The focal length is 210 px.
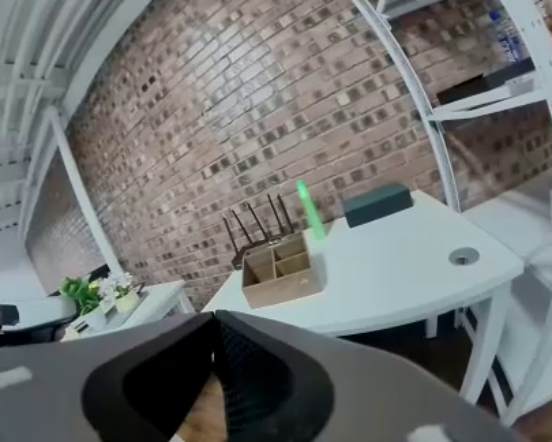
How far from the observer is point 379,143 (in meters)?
0.79

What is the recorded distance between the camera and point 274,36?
2.339ft

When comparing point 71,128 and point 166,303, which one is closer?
point 166,303

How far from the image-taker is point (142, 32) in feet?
2.50

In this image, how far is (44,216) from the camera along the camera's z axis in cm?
177.3

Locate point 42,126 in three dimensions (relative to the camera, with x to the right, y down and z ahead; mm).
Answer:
(-2057, -889, 985)

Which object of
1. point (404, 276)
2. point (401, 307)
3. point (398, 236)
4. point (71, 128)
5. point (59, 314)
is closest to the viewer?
point (59, 314)

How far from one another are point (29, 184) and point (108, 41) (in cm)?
243.7

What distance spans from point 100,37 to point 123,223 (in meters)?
1.45

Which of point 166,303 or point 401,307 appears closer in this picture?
point 401,307

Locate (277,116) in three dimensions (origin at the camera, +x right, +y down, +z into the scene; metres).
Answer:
(0.021, -0.449, 0.844)

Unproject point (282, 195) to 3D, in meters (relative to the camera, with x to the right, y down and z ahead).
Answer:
(0.033, -0.116, 0.959)

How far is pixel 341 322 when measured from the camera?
39.6 cm

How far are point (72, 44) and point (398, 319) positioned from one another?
2.56 m

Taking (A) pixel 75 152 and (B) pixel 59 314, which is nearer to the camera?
(B) pixel 59 314

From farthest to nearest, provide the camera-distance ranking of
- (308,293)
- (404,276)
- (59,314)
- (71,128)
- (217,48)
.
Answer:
(71,128), (217,48), (308,293), (404,276), (59,314)

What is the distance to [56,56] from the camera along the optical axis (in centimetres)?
62.5

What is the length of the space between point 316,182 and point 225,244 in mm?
588

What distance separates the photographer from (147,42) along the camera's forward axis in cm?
78.9

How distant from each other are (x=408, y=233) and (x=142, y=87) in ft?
4.72

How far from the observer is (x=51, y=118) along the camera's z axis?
92.6cm

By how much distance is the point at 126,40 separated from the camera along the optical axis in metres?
0.79

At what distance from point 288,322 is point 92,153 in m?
1.79
